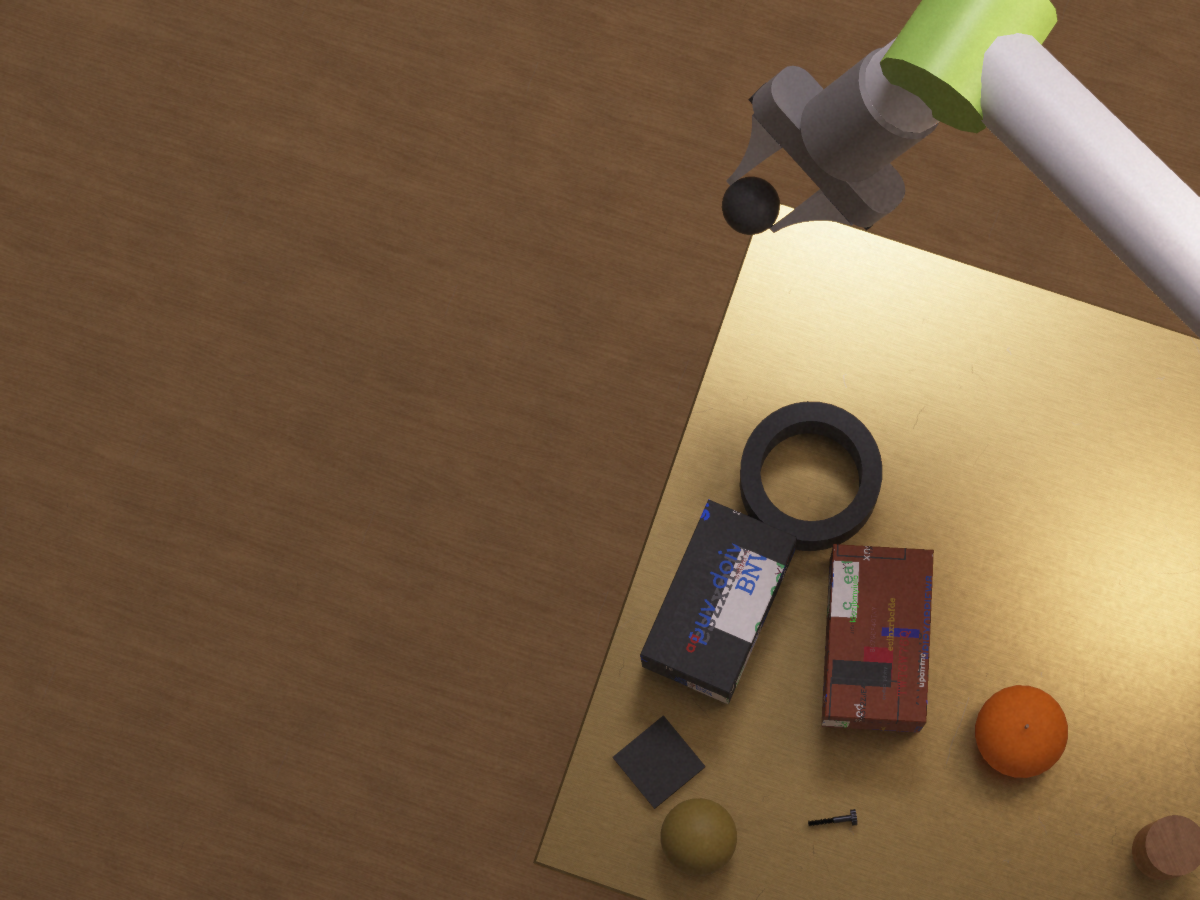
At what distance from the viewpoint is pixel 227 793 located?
10.308 ft

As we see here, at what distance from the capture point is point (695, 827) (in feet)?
7.030

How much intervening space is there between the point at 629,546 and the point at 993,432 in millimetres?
974

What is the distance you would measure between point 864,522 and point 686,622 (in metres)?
0.169

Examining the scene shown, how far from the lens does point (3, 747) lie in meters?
3.160

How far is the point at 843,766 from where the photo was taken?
2203 mm

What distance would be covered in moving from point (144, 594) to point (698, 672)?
1185mm

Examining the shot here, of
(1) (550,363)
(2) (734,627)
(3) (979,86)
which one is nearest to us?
(3) (979,86)

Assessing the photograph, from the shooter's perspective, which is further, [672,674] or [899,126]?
[672,674]

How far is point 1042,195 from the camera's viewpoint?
323.4 centimetres

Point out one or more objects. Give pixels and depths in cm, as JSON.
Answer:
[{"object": "box", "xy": [877, 638], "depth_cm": 214.5}]

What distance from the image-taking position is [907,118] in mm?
1835

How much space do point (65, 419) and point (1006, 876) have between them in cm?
141.3

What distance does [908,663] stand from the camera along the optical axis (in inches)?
84.28

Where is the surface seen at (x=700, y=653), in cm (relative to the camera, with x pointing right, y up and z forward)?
(7.3, -14.8, 214.6)

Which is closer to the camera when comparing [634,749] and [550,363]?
[634,749]

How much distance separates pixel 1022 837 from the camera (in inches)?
86.15

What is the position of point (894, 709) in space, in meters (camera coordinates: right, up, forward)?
(0.213, -0.188, 2.135)
